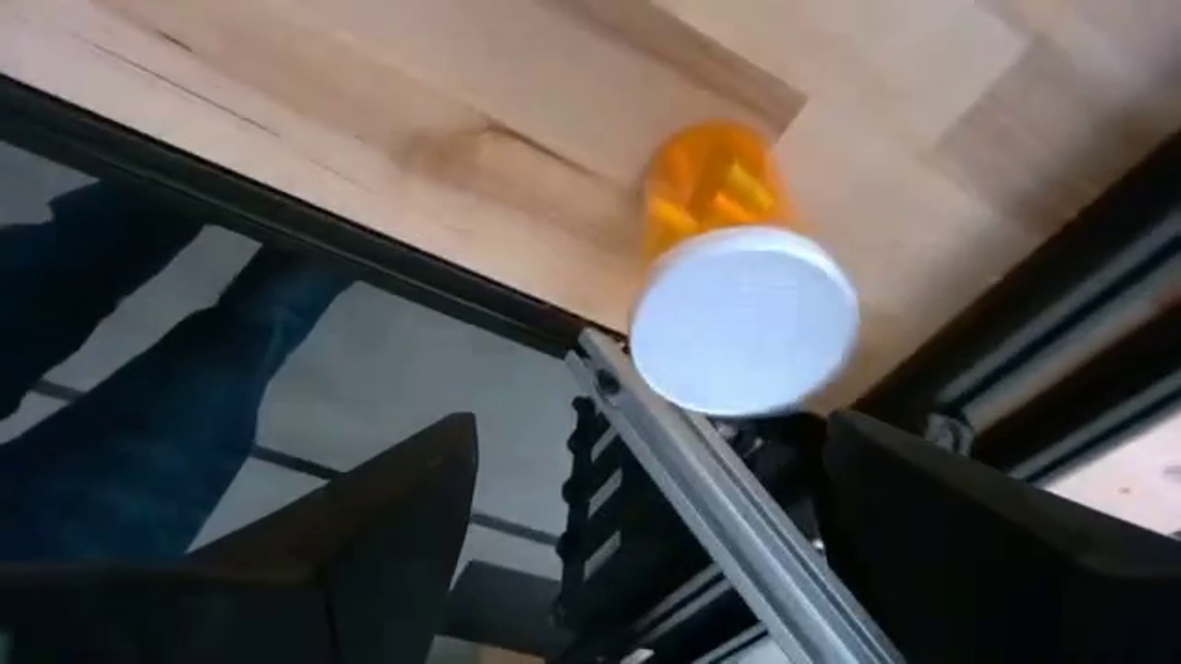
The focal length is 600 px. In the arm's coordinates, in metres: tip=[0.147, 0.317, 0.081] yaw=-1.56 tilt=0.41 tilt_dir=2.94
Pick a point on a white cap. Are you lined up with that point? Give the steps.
White cap: at (729, 277)
Spot straight below the gripper: (663, 359)
Offset right in the image ~ 0.011 m
Offset up in the image ~ 0.020 m
Image right, in the arm's axes = (cos(yaw), sin(yaw)) = (cos(-1.56), sin(-1.56)) = (0.011, -1.000)
Image up, in the arm's axes = (-sin(yaw), cos(yaw)) = (1.000, 0.011)
Move = offset right * image right + offset up * image up = 0.011 * (0.011, -1.000) + 0.020 * (1.000, 0.011) = (0.020, -0.011) m
New position = tip + move = (0.147, 0.317) + (0.020, -0.011) = (0.167, 0.306) m
Length of the move = sqrt(0.020**2 + (-0.011)**2) = 0.023 m
Lined up (within 0.02 m)? 0.023 >= 0.02, so no
